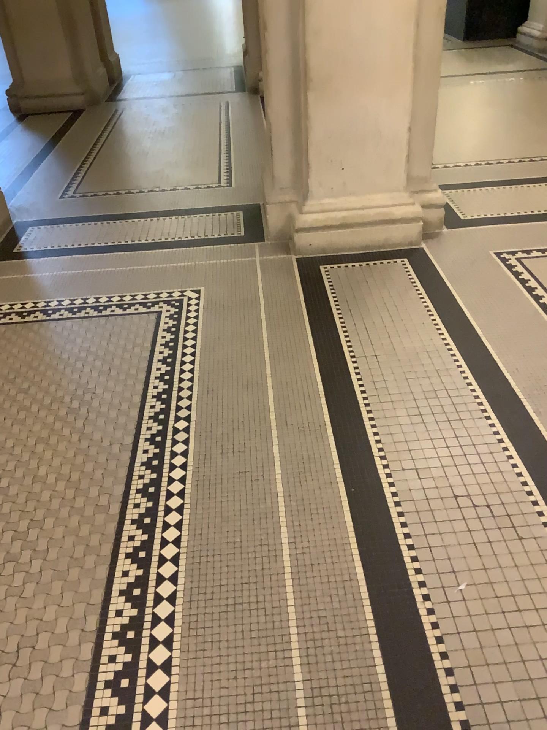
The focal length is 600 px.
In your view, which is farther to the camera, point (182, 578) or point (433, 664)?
point (182, 578)

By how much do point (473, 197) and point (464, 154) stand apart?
90 centimetres

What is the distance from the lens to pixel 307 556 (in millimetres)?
1745

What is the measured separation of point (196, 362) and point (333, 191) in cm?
131

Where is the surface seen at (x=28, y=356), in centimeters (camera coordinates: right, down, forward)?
(-110, 0, 272)

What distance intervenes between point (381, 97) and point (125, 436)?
2.08 metres

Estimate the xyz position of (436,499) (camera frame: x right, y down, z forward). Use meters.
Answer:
(0.51, 0.44, 1.89)

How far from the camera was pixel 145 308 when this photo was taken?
3002mm

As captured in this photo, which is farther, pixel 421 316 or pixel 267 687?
pixel 421 316

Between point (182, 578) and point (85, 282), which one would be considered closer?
point (182, 578)

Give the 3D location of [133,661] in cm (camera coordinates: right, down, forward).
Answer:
(-35, 76, 152)

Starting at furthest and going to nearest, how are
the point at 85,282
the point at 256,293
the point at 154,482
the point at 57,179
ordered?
the point at 57,179 → the point at 85,282 → the point at 256,293 → the point at 154,482

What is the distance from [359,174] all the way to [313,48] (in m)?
0.66

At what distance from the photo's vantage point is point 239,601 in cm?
164

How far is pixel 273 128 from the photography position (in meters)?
3.31

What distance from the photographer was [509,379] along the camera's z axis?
7.64 ft

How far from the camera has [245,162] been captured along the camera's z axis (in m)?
4.82

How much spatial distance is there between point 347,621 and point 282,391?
3.31ft

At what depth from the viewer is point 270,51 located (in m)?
3.10

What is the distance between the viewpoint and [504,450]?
2.04m

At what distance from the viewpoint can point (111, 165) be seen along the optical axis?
4867mm

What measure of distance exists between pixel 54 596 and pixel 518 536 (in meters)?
1.33

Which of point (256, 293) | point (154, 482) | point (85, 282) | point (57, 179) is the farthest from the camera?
point (57, 179)
